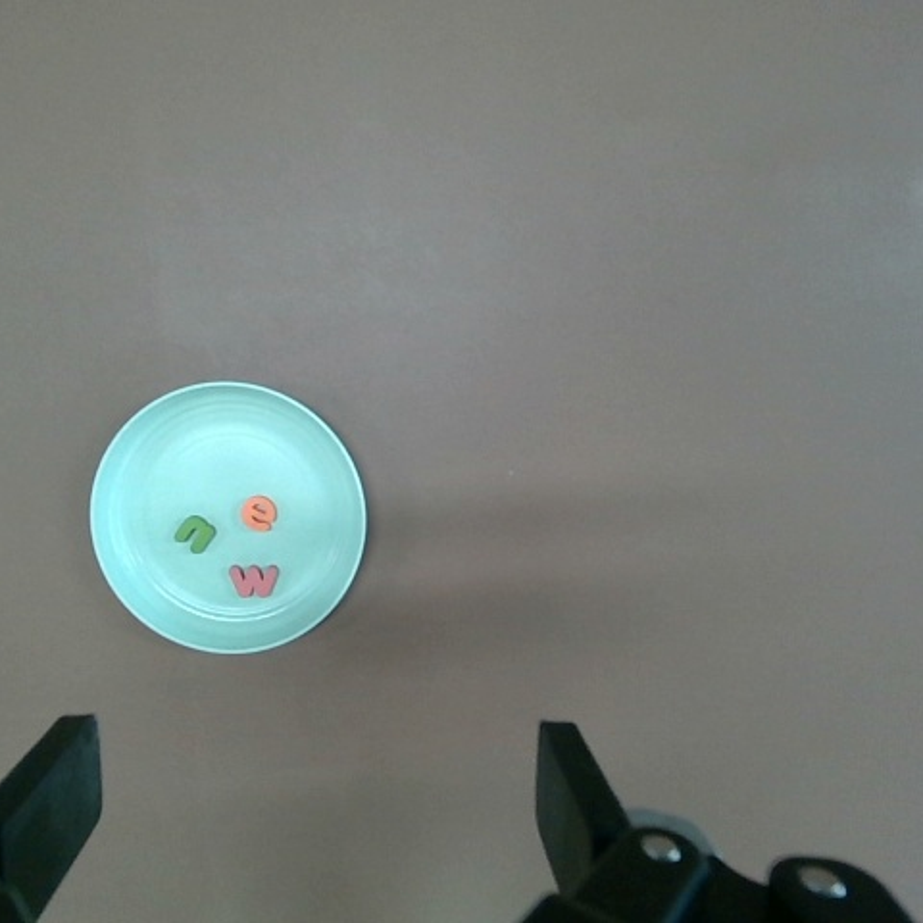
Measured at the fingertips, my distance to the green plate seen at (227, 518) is 15.8 inches.
